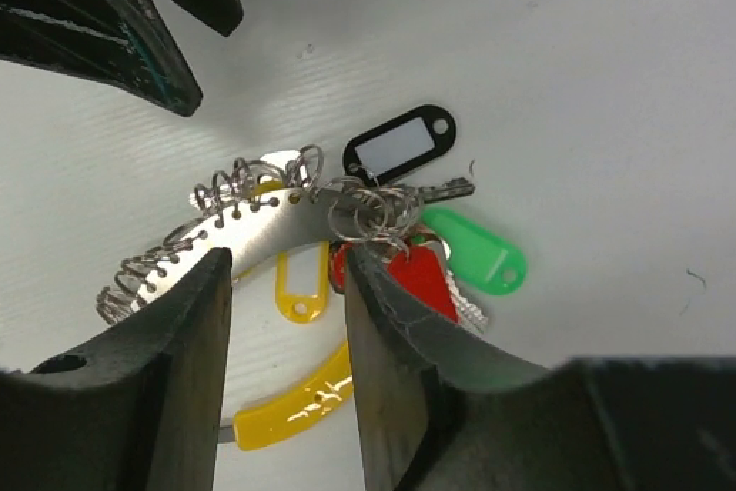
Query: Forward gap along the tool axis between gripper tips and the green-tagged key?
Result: 3.4 cm
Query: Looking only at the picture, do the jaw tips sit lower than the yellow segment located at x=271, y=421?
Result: No
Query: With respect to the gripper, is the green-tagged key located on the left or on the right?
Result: Right
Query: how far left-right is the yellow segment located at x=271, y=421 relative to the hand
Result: Left: 0.8 cm
